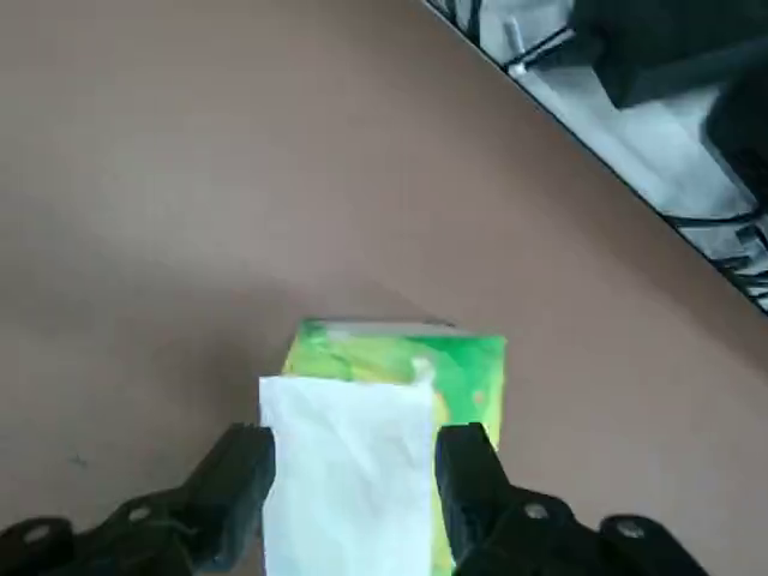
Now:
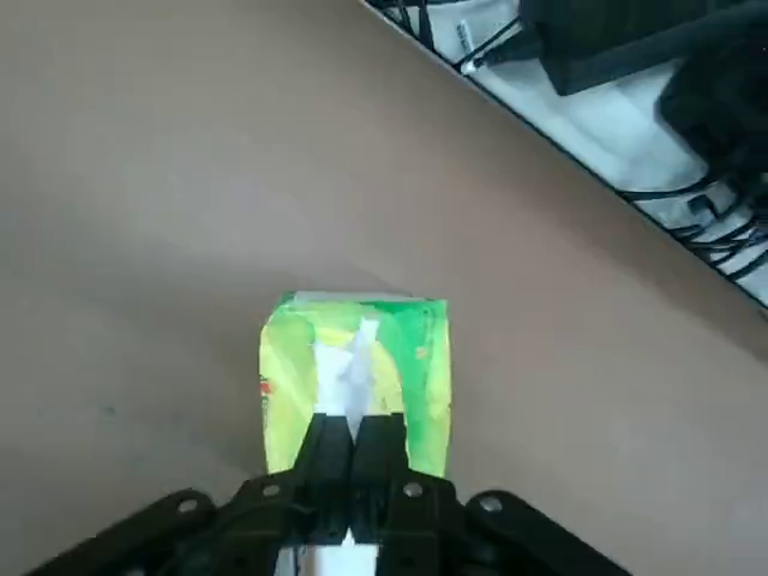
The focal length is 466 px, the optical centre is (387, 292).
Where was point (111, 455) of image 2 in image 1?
[77, 516]
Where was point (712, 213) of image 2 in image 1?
[763, 245]
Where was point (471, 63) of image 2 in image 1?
[521, 64]
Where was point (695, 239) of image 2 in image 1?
[737, 271]
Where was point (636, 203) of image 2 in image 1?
[681, 230]
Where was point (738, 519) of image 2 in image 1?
out of view
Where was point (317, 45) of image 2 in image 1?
[352, 29]
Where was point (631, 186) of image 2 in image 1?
[675, 211]
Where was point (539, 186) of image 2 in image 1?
[585, 206]
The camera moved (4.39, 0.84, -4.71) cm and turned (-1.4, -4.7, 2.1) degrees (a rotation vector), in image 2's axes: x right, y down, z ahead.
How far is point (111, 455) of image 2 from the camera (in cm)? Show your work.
Same point in image 1: (77, 516)
Lens distortion: small
Without the rotation = (77, 516) rotated by (1.4, 4.7, -2.1) degrees = (140, 502)
Parallax in y = 502 - 455 = 47 px
Pixels from centre = 502 - 292 = 210 px
Depth = (focal length * move down - pixels from centre * move ahead) / parallax = (466 * 0.84 - 210 * (-4.71)) / 47 = (391.44 - (-989.1)) / 47 = 1380.54 / 47 = 29.4 cm
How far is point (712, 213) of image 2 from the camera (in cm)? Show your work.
Same point in image 1: (763, 245)
Lens distortion: small
Without the rotation = (763, 245) rotated by (1.4, 4.7, -2.1) degrees = (830, 214)
Parallax in x = 830 - 712 = 118 px
Pixels from centre = 830 - 387 = 443 px
Depth = (focal length * move right - pixels from centre * move ahead) / parallax = (466 * 4.39 - 443 * (-4.71)) / 118 = (2045.74 - (-2086.53)) / 118 = 4132.27 / 118 = 35.0 cm
